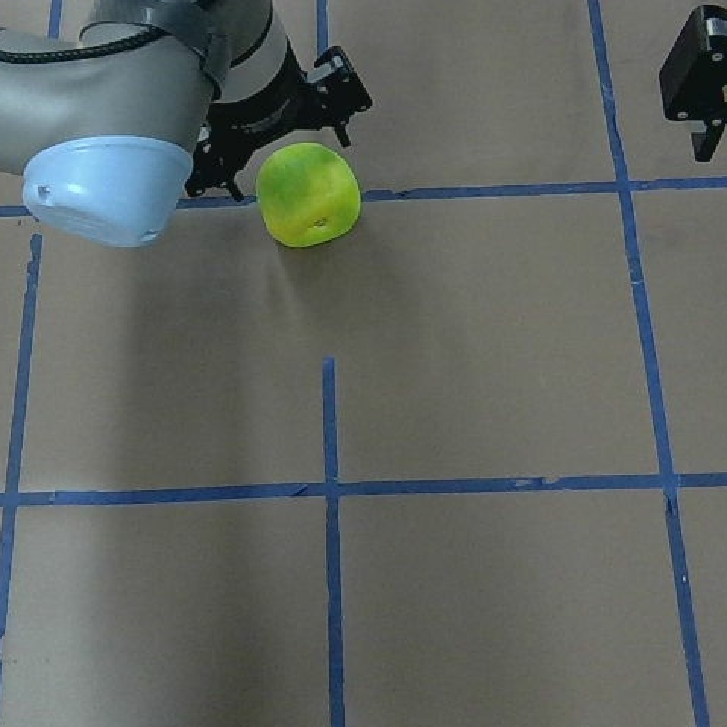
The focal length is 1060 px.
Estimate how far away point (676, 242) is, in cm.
85.3
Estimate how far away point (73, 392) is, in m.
0.829
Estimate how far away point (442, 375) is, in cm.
81.3
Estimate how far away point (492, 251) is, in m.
0.860
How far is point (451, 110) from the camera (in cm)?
91.0
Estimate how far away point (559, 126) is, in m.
0.901
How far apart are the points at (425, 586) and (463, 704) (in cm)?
7.9
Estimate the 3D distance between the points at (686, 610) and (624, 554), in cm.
5.4
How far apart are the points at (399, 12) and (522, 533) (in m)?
0.457
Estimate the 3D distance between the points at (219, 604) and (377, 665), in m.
0.118
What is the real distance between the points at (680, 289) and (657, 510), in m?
0.174
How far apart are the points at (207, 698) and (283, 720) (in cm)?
5.5
